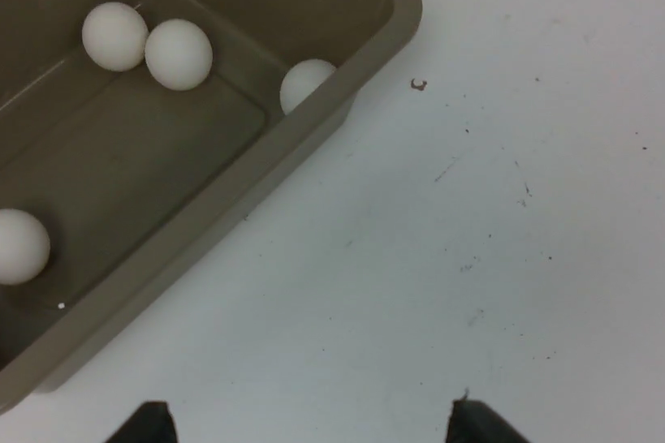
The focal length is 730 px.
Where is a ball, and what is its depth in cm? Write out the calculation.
Pixel: (8, 247)
Endpoints: (9, 208), (9, 285)
Size in pixels = 285 - 208 = 77 px
True size ≈ 4.1 cm
Distance from the camera = focal length × true size / size in pixels = 730 × 4.1 / 77 = 38.9 cm
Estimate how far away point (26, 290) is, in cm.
41.3
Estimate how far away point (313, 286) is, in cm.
41.1
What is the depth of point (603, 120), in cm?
45.4
